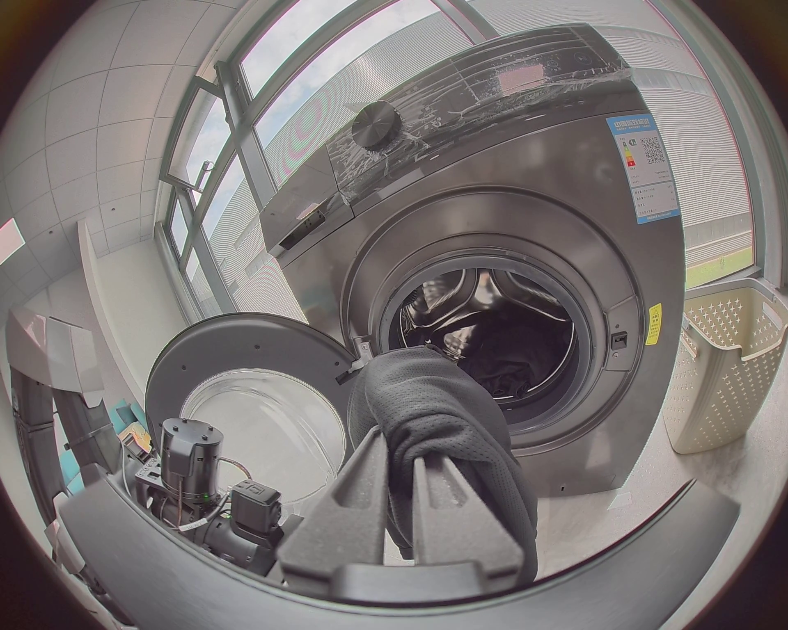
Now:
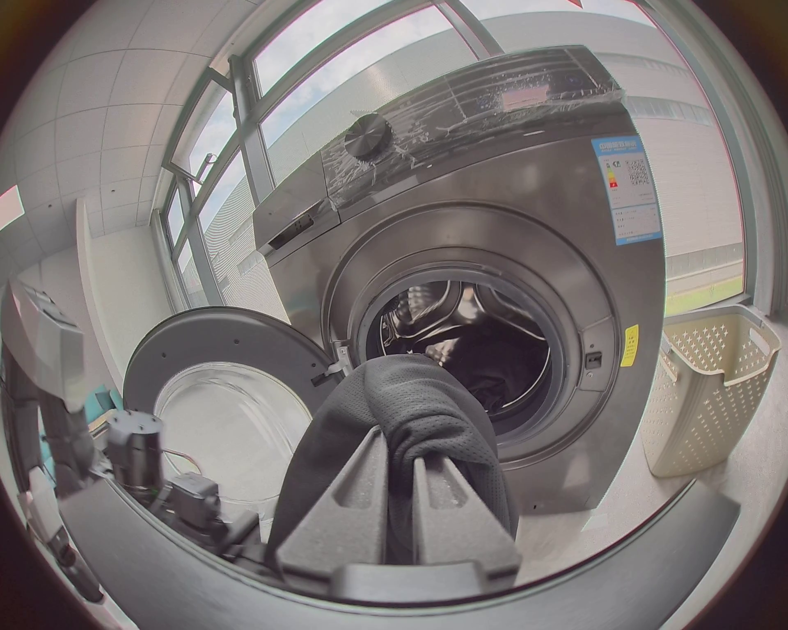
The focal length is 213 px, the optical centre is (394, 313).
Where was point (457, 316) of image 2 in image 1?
[474, 302]
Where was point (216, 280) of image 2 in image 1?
[226, 286]
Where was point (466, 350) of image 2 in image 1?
[486, 336]
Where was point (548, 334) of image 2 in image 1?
[574, 316]
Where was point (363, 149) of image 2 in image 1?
[372, 139]
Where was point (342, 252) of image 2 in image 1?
[357, 247]
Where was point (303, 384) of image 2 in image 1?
[327, 383]
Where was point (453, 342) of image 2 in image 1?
[471, 329]
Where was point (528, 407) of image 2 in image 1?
[553, 390]
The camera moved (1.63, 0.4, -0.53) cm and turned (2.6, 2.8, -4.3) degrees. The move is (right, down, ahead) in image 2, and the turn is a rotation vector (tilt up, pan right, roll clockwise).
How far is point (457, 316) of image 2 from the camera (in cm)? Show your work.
Same point in image 1: (474, 302)
Lens distortion: small
With the camera's turn undone = (474, 302) rotated by (-2.6, -2.8, 4.3) degrees = (463, 317)
Disparity in x = 463 - 457 = 6 px, too small to triangulate
Estimated depth: about 55.6 cm
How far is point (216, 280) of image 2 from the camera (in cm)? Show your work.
Same point in image 1: (226, 286)
Lens distortion: too large to triangulate
Estimated depth: about 193.9 cm
